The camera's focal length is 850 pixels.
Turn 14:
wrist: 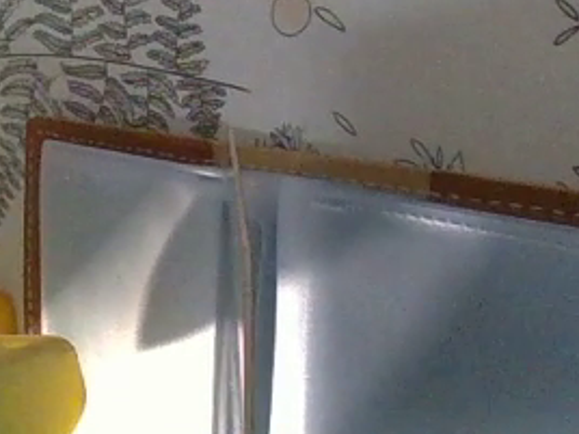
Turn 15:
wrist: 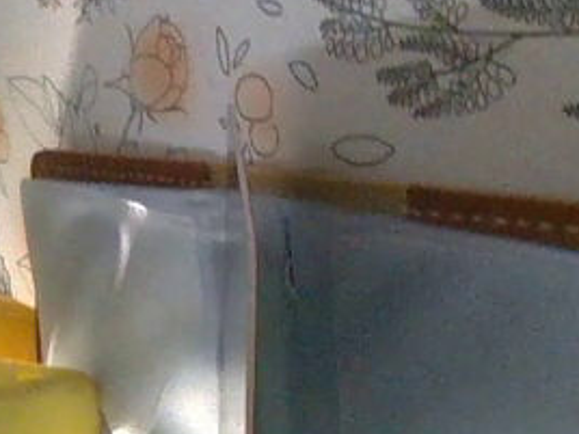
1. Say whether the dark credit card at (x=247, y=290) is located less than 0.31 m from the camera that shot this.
Yep
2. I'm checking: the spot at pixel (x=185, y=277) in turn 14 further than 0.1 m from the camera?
Yep
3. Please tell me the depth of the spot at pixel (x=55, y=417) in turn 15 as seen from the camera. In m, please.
0.153 m
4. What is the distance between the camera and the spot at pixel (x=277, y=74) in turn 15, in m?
0.129 m
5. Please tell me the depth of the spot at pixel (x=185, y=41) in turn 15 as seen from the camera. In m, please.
0.143 m
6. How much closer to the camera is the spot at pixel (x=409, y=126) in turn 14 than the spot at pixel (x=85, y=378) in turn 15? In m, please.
0.035 m
